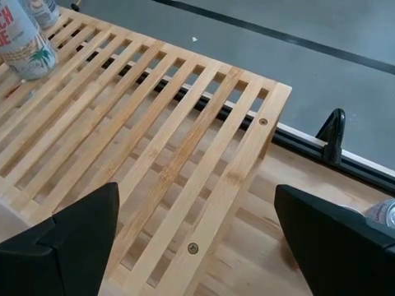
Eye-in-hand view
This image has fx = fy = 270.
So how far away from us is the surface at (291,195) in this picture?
~0.095 metres.

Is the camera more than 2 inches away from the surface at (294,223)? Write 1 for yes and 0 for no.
1

